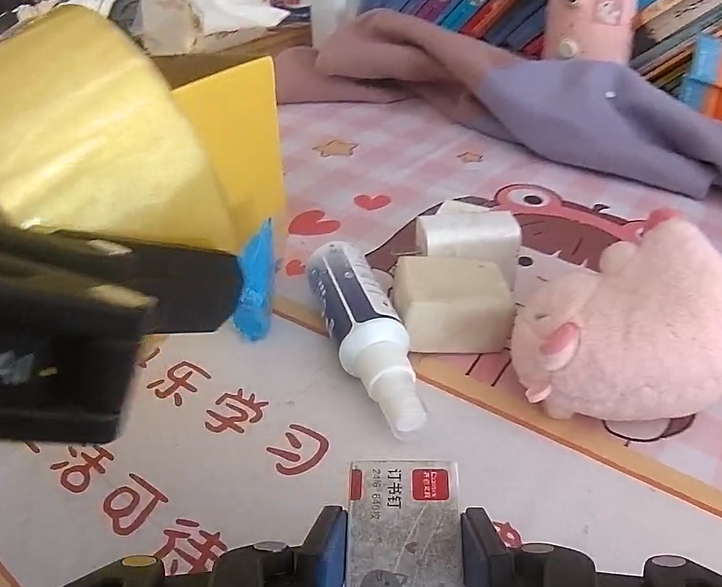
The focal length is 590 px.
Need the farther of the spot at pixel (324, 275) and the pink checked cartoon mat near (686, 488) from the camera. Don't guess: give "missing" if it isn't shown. The spot at pixel (324, 275).
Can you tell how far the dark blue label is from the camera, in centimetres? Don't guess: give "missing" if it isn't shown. 26.9 cm.
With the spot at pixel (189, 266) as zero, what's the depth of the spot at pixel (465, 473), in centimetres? 11.4 cm.
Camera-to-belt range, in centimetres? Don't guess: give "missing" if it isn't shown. missing
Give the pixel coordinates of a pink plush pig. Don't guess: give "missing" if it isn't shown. (645, 327)
